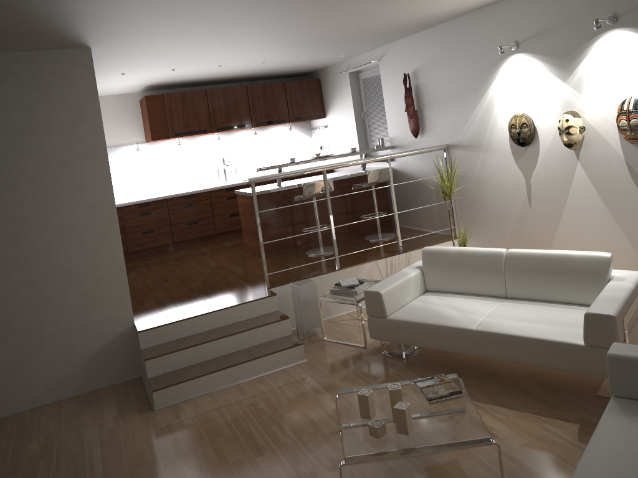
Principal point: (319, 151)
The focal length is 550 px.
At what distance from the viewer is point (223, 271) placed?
19.9 feet

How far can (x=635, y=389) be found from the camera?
256 centimetres

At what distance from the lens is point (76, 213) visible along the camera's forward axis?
4468 mm

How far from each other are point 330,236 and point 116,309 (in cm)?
293

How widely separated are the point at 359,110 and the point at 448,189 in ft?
9.49

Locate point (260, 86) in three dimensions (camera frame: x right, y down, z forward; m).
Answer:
(-0.89, -1.00, 8.28)

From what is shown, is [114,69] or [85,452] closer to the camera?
[85,452]

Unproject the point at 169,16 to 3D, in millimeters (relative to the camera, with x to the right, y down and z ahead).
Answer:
(-1061, -959, 3865)

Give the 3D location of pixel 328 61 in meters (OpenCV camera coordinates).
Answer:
(0.14, -1.28, 7.76)

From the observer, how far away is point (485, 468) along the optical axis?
9.24 feet

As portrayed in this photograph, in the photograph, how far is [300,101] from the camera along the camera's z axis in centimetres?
855

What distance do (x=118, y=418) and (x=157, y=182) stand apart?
15.2 feet

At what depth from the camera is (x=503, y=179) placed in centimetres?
535

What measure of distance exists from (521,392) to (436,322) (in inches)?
26.8

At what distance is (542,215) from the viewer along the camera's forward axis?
4.96 m

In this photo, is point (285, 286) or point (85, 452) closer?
point (85, 452)

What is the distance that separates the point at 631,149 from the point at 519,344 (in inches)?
69.2

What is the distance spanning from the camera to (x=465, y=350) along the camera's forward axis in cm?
372

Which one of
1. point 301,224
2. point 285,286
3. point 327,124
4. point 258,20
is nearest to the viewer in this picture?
point 258,20

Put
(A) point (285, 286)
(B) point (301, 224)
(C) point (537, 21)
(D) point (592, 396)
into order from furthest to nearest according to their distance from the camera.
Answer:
1. (B) point (301, 224)
2. (A) point (285, 286)
3. (C) point (537, 21)
4. (D) point (592, 396)

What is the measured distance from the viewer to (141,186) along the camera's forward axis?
26.7 feet

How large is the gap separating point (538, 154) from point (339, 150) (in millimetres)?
3939

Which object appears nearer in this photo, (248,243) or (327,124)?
(248,243)
